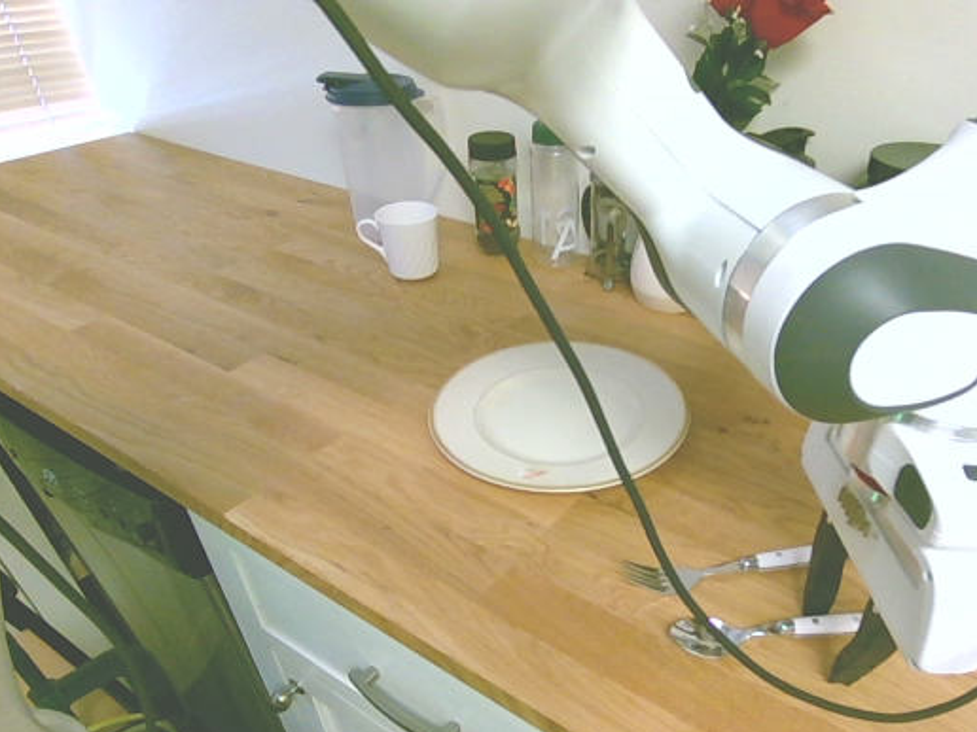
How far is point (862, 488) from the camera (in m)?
0.46
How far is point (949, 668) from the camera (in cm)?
38.7
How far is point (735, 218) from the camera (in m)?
0.35
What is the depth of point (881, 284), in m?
0.29
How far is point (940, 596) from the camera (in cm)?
36.5
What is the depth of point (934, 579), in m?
0.37
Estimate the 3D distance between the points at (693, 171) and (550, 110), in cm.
8.7
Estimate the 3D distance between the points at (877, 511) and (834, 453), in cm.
6.4
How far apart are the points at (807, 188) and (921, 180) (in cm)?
4.7
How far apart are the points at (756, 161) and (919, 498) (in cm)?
18.4
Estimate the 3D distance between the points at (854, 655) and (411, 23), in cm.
42.8
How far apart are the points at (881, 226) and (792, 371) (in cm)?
6.7
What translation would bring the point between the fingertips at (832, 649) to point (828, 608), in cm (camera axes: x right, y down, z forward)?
0.3, -2.6, 1.7
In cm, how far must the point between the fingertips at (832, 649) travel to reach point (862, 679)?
4.3
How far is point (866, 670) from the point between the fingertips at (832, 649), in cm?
5.1
